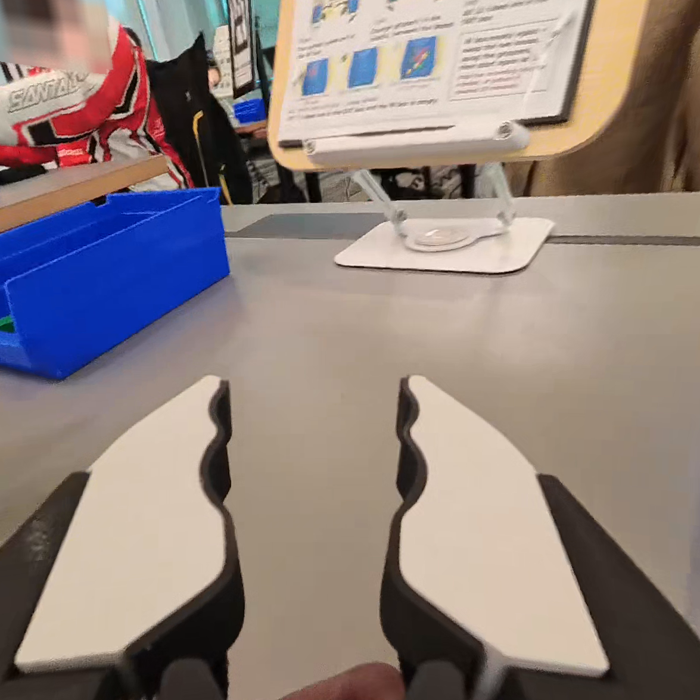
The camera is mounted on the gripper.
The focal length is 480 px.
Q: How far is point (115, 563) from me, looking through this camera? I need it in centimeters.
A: Estimated at 6.7 centimeters.
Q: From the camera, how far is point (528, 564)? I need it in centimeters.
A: Its depth is about 7.2 centimeters.
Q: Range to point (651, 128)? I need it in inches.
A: Roughly 64.3 inches.
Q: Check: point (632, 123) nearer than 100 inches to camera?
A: Yes
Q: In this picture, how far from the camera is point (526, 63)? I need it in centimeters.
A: About 43.6 centimeters.
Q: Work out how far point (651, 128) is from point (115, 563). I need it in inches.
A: ~76.3 inches
